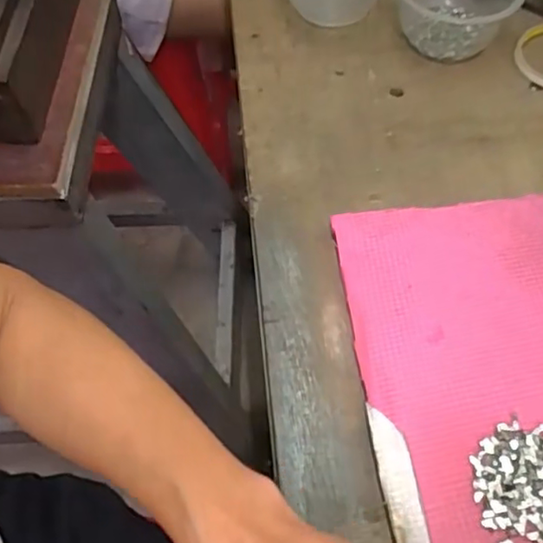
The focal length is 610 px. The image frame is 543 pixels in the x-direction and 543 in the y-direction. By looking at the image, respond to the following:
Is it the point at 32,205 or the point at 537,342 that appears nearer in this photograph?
the point at 537,342

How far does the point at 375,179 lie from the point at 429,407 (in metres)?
0.183

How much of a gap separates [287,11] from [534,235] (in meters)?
0.335

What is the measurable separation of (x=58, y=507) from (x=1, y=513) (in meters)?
0.051

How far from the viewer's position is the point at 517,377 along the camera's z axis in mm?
381

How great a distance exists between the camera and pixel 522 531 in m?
0.338

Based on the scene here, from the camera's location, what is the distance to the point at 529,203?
1.448ft

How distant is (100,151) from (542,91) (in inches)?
35.04

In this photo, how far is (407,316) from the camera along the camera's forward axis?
40.8 cm

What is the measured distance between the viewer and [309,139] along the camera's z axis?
19.27 inches

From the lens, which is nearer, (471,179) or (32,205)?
(471,179)

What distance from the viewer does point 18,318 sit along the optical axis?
350 mm

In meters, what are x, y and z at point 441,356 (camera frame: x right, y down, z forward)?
(0.110, 0.054, 0.391)

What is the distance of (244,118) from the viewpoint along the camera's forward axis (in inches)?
20.00

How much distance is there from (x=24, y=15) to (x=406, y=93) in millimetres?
336

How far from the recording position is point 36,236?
1.982ft

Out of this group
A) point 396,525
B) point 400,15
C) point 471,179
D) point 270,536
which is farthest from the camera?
point 400,15

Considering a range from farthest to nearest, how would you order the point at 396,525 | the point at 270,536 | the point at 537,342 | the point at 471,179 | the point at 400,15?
1. the point at 400,15
2. the point at 471,179
3. the point at 537,342
4. the point at 396,525
5. the point at 270,536

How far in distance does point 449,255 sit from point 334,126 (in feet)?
0.494

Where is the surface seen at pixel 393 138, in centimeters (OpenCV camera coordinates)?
(10.3, -11.2, 49.5)

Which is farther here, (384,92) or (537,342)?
(384,92)

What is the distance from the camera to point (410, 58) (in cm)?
54.3

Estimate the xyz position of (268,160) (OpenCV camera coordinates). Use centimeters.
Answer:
(-0.2, -9.1, 48.6)
